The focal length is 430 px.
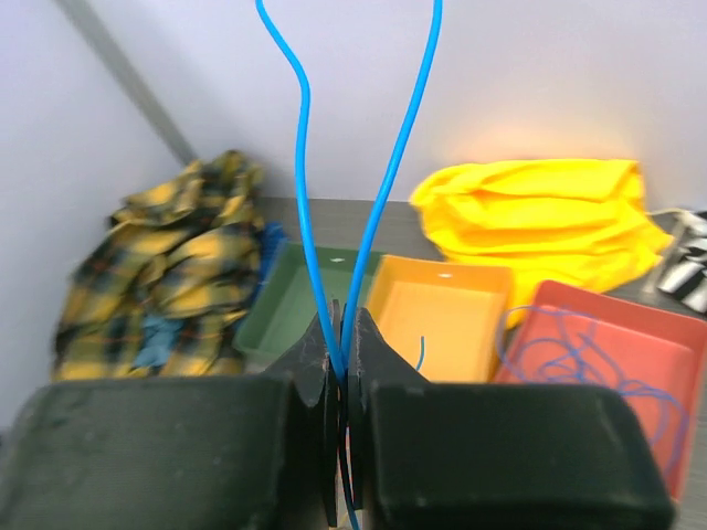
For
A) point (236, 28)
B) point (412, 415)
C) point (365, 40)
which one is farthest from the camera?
point (236, 28)

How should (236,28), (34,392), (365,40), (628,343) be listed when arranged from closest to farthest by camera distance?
(628,343) < (365,40) < (236,28) < (34,392)

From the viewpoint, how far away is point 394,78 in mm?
599

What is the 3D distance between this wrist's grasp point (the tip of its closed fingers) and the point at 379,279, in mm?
483

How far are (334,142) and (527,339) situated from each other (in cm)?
43.8

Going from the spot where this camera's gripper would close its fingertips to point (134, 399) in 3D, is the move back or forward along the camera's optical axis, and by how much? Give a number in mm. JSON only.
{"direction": "back", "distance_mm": 116}

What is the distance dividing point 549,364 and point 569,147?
11.63 inches

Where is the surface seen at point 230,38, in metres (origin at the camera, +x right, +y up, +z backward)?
(-0.185, 0.336, -0.637)

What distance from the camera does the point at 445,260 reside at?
686 millimetres

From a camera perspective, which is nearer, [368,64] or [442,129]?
[368,64]

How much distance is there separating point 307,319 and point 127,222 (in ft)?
1.01

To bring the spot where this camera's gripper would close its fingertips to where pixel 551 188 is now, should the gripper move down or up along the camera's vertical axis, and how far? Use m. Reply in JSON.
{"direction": "up", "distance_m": 0.116}

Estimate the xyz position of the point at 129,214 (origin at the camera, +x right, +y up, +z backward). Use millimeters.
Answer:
(-386, 85, -737)

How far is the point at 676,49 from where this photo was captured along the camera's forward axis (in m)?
0.46

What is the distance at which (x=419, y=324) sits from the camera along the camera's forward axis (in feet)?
2.05

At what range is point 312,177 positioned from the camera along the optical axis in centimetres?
83.0

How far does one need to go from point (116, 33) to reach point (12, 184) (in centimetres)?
29.5

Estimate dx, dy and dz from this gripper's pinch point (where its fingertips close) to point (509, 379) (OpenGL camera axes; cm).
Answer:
(19.6, -12.5, -38.9)

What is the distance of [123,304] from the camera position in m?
0.65

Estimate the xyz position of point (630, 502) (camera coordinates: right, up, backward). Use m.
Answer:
(0.019, -0.016, -0.029)

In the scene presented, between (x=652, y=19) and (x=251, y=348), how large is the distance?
0.64 metres

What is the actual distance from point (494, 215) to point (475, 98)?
6.33 inches

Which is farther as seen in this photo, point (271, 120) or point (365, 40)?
point (271, 120)

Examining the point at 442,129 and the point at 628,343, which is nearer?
the point at 628,343

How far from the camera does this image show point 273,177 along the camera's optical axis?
871mm

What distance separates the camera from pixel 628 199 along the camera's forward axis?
547 millimetres

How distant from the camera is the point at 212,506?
2.9 centimetres
